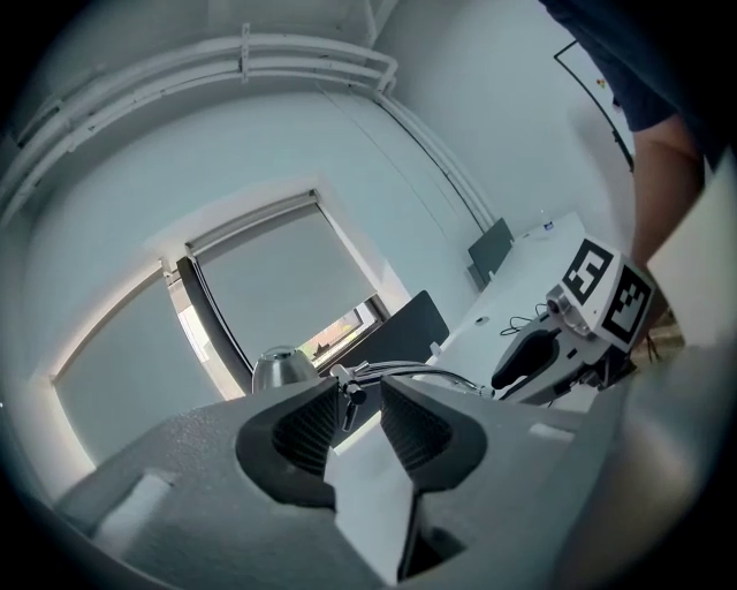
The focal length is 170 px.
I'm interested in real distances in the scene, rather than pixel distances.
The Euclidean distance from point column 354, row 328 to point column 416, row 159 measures 139.8 centimetres.
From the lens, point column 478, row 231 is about 123.8 centimetres away.
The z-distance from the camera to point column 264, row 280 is 72.5 centimetres.
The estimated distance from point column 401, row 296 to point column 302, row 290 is 46.9 centimetres.
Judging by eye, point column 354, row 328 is 120.8 centimetres from the camera.
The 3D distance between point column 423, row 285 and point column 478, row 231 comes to 88.8 centimetres.
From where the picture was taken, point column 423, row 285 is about 83.2 centimetres away.
